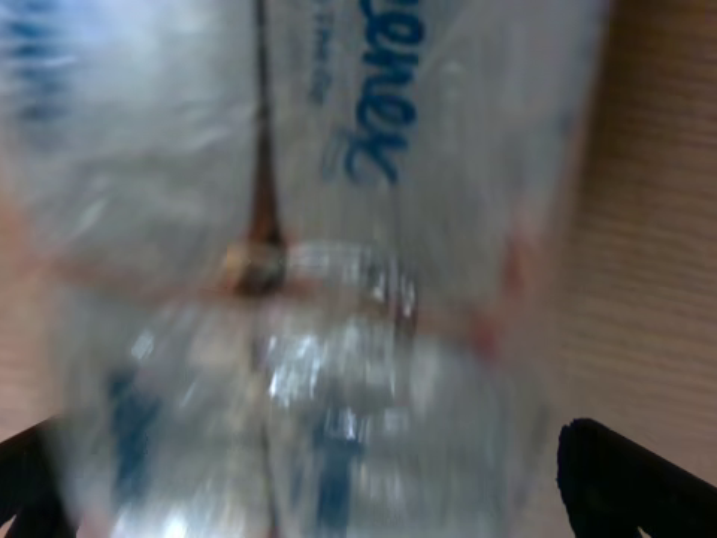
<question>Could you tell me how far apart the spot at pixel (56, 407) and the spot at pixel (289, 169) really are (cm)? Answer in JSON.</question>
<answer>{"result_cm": 10.0}</answer>
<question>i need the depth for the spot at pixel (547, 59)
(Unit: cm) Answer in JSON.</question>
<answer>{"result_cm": 10.3}</answer>
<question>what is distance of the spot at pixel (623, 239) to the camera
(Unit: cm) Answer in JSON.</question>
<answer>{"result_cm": 11.9}</answer>
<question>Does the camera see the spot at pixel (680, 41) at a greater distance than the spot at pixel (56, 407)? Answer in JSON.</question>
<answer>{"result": false}</answer>
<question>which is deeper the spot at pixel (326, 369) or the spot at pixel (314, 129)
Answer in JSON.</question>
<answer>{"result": "spot at pixel (326, 369)"}</answer>
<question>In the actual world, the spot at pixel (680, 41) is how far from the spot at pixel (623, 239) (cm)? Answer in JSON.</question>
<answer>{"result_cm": 4.3}</answer>
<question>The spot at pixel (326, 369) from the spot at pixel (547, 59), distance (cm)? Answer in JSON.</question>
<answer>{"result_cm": 8.9}</answer>
